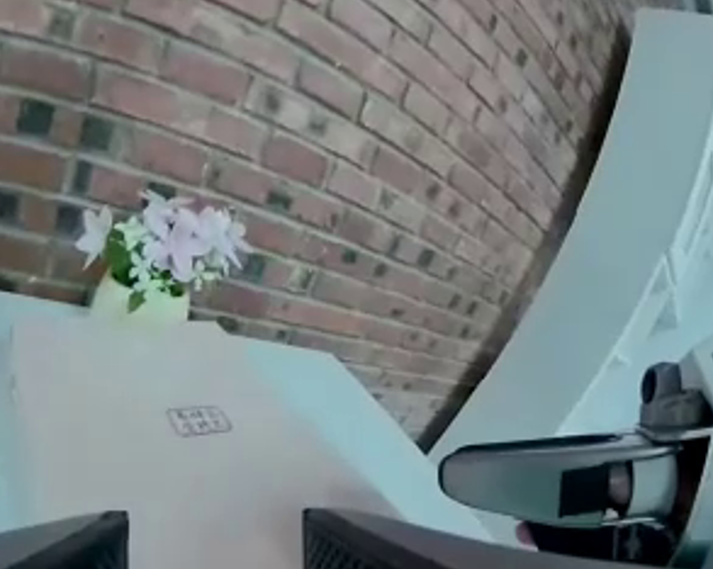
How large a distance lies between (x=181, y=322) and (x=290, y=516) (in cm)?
25.4

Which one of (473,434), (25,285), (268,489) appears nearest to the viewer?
(268,489)

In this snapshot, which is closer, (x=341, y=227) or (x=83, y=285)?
(x=83, y=285)

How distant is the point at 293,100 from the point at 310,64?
0.058m

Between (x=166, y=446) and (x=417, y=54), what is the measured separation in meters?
0.660

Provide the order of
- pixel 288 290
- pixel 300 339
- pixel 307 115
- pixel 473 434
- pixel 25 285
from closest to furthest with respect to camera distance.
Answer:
pixel 25 285, pixel 307 115, pixel 288 290, pixel 300 339, pixel 473 434

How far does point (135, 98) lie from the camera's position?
14.59 inches

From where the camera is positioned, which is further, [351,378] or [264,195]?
[351,378]

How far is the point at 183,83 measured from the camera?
0.401 metres

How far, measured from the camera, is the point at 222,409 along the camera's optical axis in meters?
0.266

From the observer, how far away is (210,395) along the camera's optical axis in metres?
0.276

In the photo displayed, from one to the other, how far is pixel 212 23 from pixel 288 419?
0.469 m

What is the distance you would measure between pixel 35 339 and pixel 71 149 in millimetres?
263

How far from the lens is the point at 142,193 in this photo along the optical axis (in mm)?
414

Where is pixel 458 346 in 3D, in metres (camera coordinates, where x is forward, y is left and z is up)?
(1.015, -0.273, -0.158)

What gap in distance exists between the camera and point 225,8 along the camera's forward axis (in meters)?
0.397

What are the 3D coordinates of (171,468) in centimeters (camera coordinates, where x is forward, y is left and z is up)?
(18.3, 10.5, -11.2)

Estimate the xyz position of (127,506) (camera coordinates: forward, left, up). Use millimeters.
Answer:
(141, 110, -116)

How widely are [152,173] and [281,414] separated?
13.53 inches

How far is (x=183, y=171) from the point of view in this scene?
17.33 inches

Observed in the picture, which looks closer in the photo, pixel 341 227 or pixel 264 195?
pixel 264 195

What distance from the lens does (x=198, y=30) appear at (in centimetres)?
38.8

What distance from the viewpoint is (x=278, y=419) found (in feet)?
0.971
